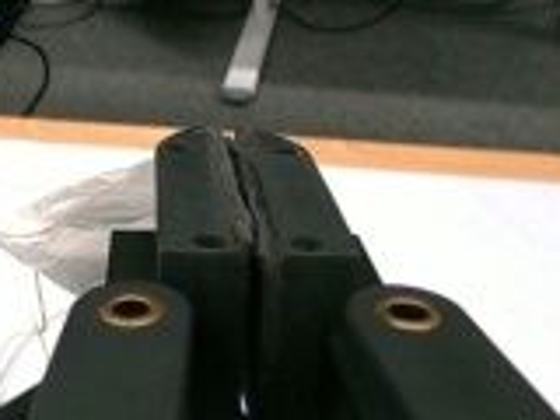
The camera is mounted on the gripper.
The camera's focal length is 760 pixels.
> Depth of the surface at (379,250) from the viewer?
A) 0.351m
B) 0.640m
A
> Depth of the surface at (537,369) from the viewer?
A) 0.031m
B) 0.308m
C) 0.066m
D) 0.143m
B
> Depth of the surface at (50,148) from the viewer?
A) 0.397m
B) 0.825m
A
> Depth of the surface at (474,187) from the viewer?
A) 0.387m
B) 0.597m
A
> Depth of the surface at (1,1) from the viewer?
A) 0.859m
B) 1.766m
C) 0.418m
B
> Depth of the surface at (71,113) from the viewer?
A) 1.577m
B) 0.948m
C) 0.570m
A
